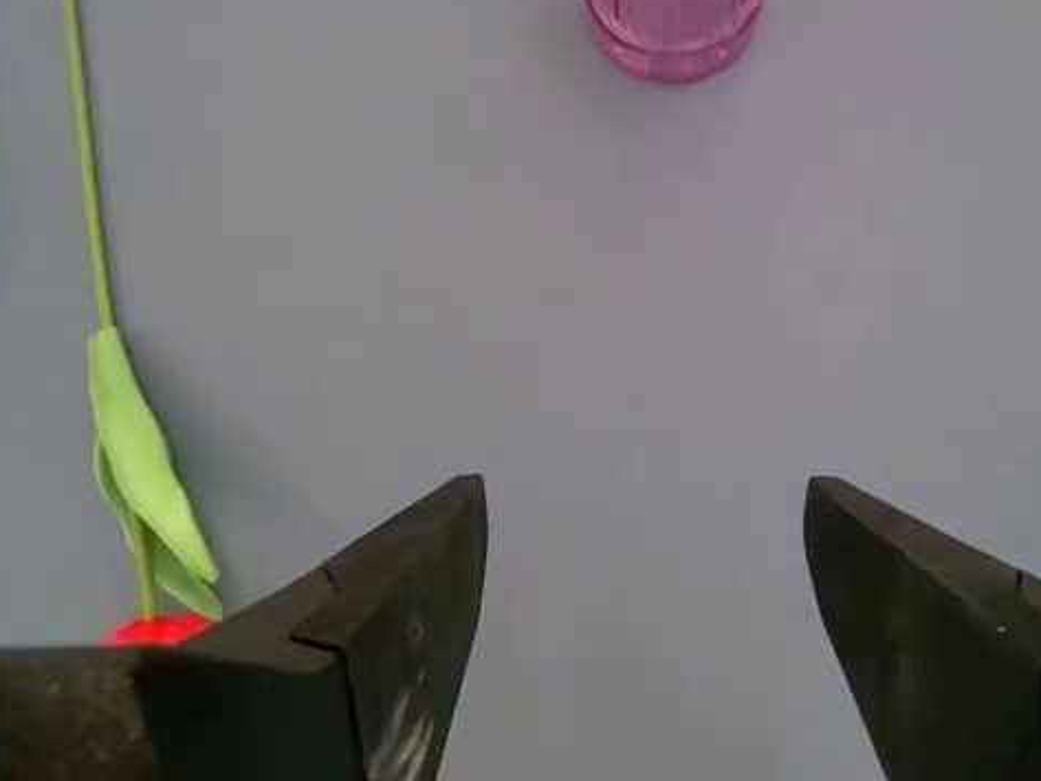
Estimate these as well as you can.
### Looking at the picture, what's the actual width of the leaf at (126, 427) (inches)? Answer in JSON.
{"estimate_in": 0.7}

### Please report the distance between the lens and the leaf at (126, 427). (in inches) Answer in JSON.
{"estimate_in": 9.1}

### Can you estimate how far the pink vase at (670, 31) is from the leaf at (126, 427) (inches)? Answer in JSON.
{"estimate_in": 8.7}

